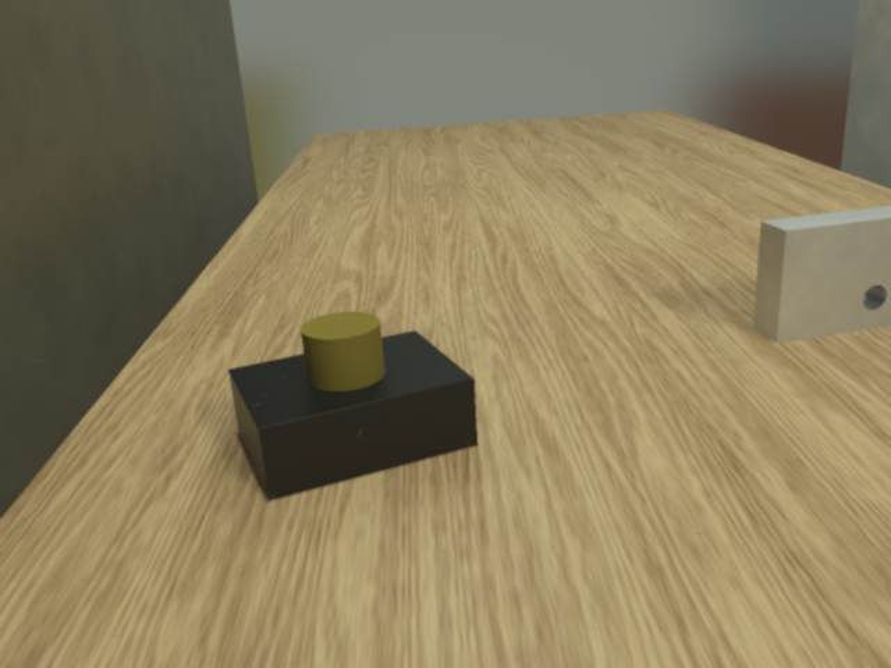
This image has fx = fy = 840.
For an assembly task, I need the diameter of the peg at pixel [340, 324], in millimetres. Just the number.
33

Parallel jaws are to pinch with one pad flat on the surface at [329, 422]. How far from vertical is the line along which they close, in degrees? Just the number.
90

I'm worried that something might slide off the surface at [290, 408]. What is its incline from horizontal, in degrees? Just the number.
0

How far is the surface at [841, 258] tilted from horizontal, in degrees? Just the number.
90

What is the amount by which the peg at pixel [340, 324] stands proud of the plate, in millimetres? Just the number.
23

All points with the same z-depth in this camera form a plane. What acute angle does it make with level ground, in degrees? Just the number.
69

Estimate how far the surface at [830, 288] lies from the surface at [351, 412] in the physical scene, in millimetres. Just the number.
267

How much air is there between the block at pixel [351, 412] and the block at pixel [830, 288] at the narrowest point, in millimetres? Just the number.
185

